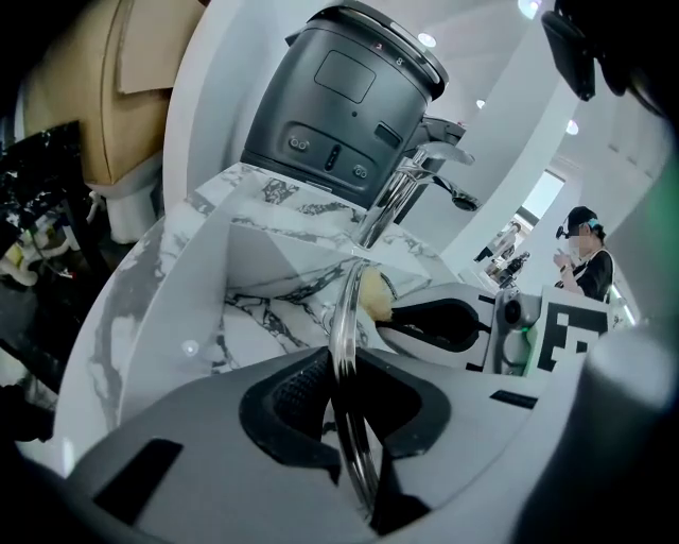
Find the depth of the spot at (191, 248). Along the camera's viewing axis, the spot at (191, 248) is 7.6 cm out.
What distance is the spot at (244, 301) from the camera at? From where the picture was taken, the spot at (244, 301) is about 23.9 cm away.
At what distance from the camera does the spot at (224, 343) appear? The spot at (224, 343) appears at a camera distance of 17.9 cm.
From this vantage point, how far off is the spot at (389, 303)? The camera's distance to the spot at (389, 303) comes out to 14.9 cm.
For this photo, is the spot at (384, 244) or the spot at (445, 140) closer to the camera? In this photo, of the spot at (384, 244) and the spot at (445, 140), the one closer to the camera is the spot at (384, 244).
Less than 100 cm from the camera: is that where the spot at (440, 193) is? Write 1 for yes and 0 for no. 1
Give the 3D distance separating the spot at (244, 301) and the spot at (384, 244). From the spot at (244, 301) to the spot at (384, 244) it is 28.4 cm.
